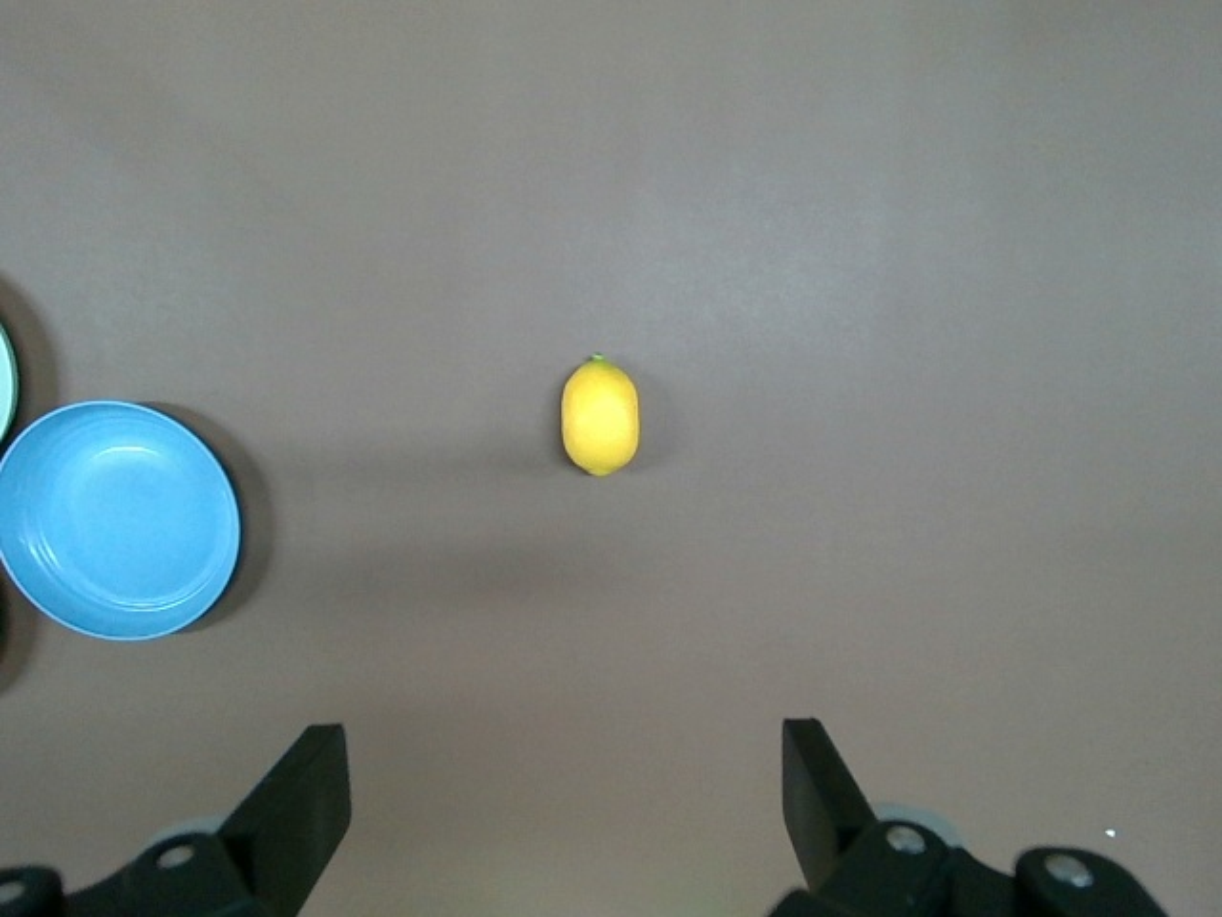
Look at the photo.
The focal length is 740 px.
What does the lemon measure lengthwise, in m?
0.092 m

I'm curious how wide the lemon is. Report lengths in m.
0.056 m

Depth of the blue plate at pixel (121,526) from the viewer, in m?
0.610 m

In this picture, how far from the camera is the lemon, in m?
0.548 m

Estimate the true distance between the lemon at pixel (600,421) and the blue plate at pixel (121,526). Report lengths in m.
0.414 m

